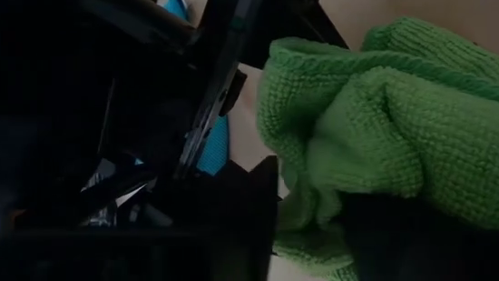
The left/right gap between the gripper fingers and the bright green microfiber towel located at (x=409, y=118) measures 2.3 cm to the right.
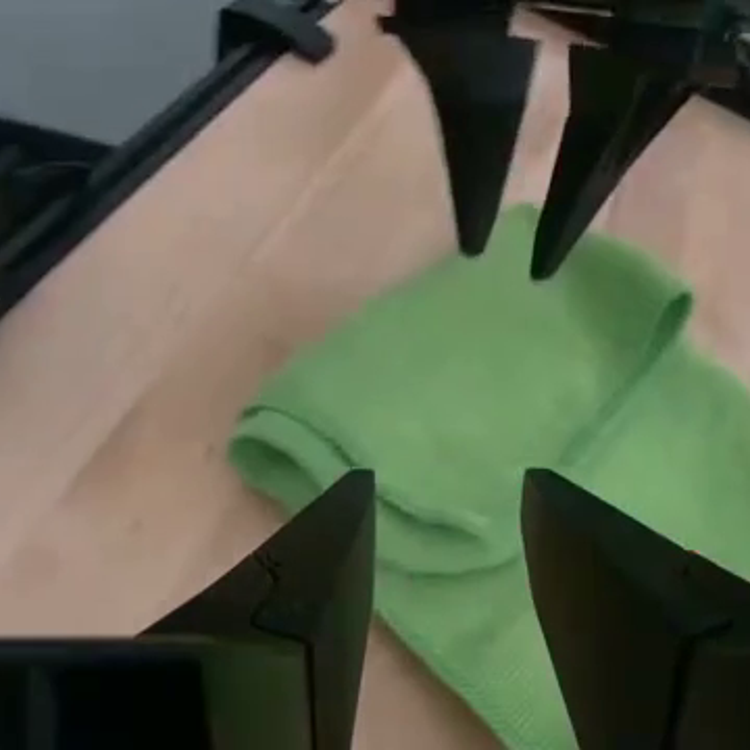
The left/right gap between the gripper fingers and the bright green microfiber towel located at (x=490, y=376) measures 2.9 cm to the right.
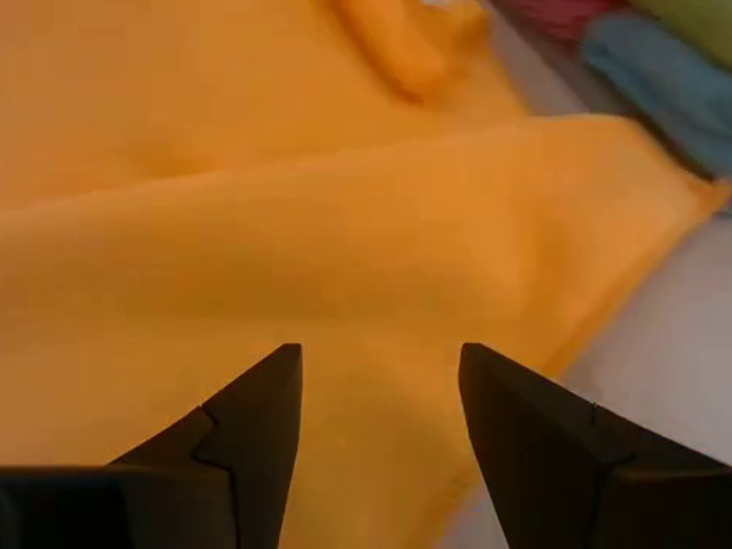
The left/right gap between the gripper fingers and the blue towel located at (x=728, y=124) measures 13.3 cm to the right.
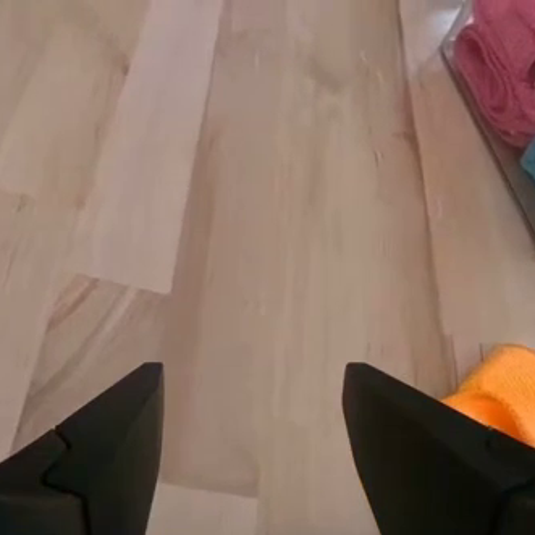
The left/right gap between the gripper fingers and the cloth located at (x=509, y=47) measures 16.8 cm to the right.
